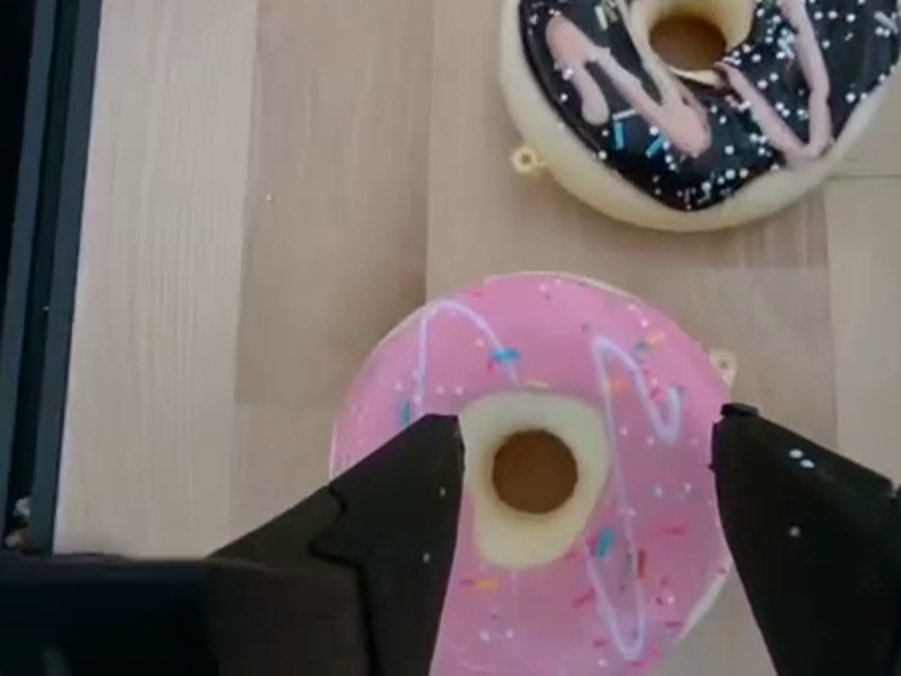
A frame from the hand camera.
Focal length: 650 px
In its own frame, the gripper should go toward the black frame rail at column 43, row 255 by 0.136 meters to the left and 0.012 meters up.
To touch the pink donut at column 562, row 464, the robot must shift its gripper 0.003 meters to the left, 0.016 meters down and 0.014 meters forward.
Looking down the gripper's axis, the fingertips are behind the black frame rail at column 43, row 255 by 0.066 meters.
